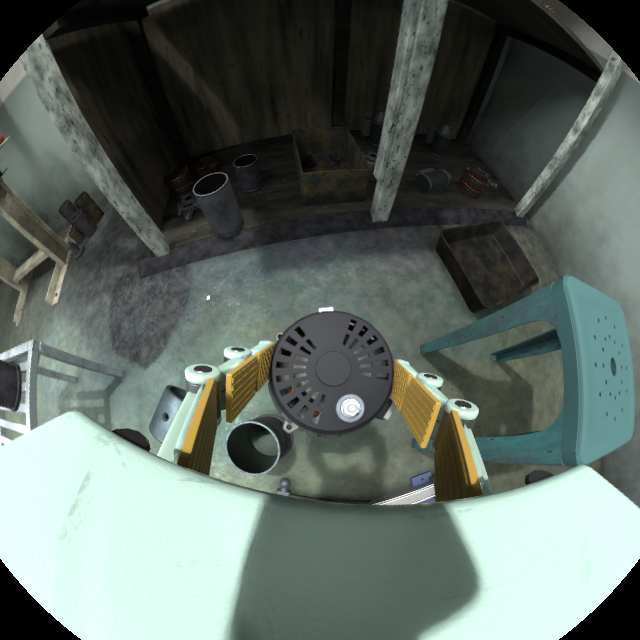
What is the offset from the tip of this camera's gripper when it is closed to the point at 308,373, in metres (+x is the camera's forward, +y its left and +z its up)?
(0.003, 0.020, 0.001)

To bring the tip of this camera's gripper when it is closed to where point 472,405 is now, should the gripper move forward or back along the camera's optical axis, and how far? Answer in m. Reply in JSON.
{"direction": "back", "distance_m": 0.081}

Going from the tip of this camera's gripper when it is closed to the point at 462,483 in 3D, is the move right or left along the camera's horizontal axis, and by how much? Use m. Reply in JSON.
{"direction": "right", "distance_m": 0.038}

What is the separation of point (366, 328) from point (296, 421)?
10.9cm

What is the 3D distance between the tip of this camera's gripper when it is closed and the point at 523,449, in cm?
29.6

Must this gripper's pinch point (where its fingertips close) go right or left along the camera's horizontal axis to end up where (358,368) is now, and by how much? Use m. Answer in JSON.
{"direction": "right", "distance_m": 0.022}

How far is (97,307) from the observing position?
70.1 centimetres

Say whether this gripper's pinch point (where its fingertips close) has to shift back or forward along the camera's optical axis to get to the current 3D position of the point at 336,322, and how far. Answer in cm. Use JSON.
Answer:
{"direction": "forward", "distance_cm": 2.1}

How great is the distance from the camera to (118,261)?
77.5cm

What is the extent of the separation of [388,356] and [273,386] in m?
0.103

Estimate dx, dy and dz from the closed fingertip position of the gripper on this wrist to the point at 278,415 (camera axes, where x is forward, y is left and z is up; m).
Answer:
(0.399, 0.120, -0.205)

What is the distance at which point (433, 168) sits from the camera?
2.975 ft

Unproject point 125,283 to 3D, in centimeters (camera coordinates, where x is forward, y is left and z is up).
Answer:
(73.5, 77.8, 14.6)

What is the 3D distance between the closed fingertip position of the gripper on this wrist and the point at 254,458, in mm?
439

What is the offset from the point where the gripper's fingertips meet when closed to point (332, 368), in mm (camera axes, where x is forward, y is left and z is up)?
(2, 0, 6)

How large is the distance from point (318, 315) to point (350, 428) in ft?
0.338

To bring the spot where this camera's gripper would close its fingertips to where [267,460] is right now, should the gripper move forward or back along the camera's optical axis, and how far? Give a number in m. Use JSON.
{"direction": "forward", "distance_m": 0.304}

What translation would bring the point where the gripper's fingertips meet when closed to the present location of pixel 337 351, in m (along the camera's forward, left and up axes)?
(0.010, -0.005, 0.019)

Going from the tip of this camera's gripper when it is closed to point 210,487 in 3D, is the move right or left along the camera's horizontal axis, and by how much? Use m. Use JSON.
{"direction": "left", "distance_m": 0.025}

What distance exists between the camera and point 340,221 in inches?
30.76
